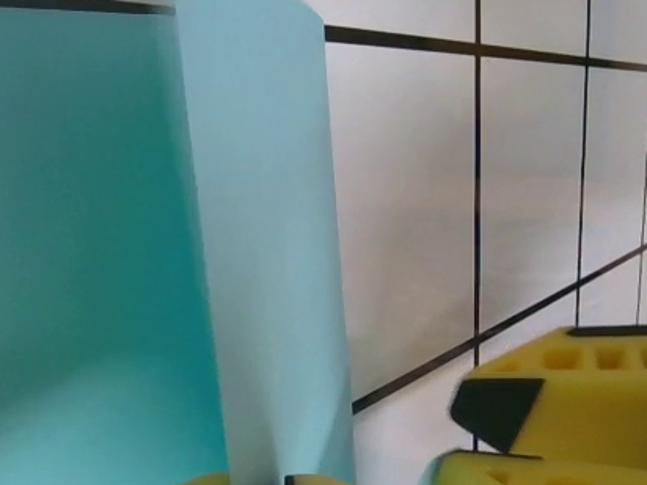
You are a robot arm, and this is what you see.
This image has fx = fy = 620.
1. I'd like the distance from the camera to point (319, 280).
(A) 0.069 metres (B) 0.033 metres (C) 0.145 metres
(C) 0.145 metres
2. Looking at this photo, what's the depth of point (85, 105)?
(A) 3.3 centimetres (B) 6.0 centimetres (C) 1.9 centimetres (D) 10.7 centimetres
(D) 10.7 centimetres
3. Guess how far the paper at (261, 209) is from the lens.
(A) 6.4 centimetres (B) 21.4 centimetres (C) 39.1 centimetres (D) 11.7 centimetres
(D) 11.7 centimetres
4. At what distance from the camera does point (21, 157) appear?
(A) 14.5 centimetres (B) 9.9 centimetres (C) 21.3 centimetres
(B) 9.9 centimetres
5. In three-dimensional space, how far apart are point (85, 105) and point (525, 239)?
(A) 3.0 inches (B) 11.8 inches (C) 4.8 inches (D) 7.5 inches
(D) 7.5 inches
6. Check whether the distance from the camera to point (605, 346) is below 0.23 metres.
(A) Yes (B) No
(A) Yes
